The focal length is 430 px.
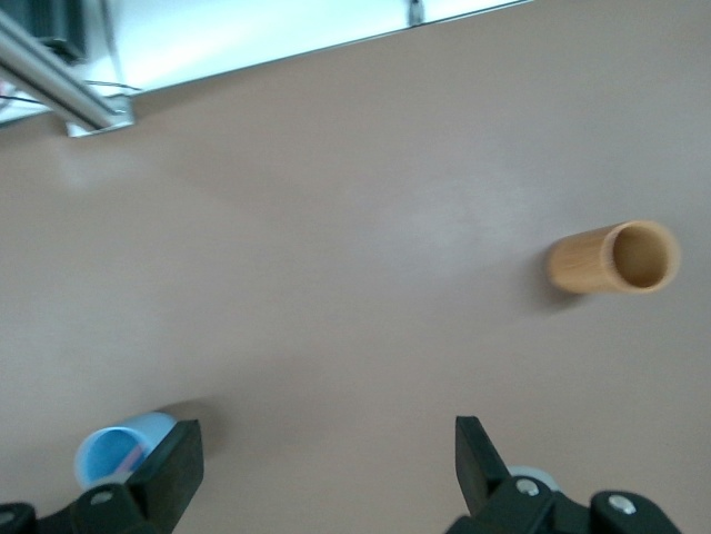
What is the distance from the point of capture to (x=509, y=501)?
0.324 ft

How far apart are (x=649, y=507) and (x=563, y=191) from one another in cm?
57.6

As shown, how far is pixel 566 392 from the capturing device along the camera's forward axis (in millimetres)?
588

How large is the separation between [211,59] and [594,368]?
68.1 cm

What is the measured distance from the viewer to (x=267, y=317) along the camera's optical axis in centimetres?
57.8

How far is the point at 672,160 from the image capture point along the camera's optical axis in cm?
60.6

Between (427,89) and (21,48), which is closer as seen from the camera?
(21,48)

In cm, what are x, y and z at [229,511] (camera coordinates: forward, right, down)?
(56.7, -17.1, 32.2)

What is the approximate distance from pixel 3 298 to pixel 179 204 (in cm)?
26.2

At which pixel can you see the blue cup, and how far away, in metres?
(111, 451), 0.511 metres

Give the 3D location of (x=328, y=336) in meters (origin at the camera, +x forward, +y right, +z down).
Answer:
(0.580, -0.040, 0.091)

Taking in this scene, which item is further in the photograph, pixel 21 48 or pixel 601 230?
pixel 601 230

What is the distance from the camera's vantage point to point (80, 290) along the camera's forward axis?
1.869ft

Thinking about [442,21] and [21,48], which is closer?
[21,48]

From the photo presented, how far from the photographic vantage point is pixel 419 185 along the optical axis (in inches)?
23.31

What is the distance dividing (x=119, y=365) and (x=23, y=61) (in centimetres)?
36.4

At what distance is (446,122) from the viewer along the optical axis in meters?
0.597

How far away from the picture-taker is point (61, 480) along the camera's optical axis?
0.560 m
